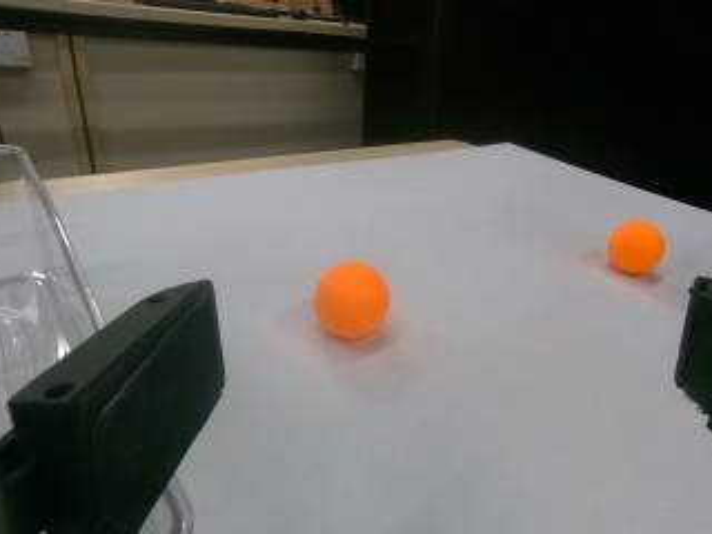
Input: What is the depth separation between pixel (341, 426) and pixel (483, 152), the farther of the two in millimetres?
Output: 404 millimeters
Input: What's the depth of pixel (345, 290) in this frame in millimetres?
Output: 243 millimeters
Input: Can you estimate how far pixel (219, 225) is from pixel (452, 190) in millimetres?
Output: 236 millimeters
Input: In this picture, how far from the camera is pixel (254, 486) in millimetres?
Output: 180 millimeters
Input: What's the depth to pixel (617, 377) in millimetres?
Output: 247 millimeters
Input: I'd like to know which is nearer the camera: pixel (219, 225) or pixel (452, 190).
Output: pixel (219, 225)
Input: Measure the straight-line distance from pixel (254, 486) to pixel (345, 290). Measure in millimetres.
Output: 99 millimeters
